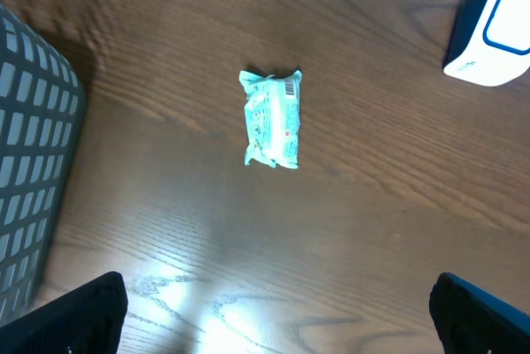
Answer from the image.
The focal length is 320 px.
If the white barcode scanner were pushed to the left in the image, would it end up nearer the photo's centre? Yes
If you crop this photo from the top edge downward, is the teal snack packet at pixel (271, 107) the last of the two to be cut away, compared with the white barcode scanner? Yes
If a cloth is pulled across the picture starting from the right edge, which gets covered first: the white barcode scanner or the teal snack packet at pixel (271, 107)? The white barcode scanner
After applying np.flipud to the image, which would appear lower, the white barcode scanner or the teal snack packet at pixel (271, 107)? The white barcode scanner
